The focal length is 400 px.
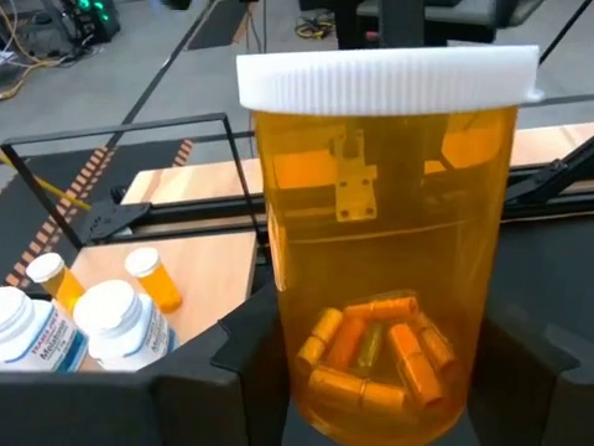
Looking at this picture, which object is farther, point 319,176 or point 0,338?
point 0,338

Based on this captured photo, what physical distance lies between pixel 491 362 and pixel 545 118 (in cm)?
247.7

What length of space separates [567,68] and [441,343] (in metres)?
3.030

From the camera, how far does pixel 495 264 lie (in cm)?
39.0

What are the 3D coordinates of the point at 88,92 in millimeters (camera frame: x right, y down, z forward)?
(-1567, -986, 3161)

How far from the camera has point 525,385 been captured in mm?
63

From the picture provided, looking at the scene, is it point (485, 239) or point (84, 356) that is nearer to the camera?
point (485, 239)

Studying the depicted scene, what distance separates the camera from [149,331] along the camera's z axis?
0.291 meters

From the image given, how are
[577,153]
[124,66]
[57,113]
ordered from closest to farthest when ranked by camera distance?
[577,153]
[57,113]
[124,66]

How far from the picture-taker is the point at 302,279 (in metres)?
0.074

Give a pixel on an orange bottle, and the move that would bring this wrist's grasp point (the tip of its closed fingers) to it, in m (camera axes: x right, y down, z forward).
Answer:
(384, 236), offset (-0.005, -0.018, -0.042)

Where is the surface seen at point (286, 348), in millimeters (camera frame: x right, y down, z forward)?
(-2, 26, 83)

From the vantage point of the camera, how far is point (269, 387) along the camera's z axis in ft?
0.242

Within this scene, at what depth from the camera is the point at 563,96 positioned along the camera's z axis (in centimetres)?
218.4

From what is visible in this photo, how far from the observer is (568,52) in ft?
8.272

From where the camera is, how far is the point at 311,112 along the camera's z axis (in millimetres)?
62

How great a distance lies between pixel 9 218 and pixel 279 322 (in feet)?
8.111

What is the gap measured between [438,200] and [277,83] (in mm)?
32
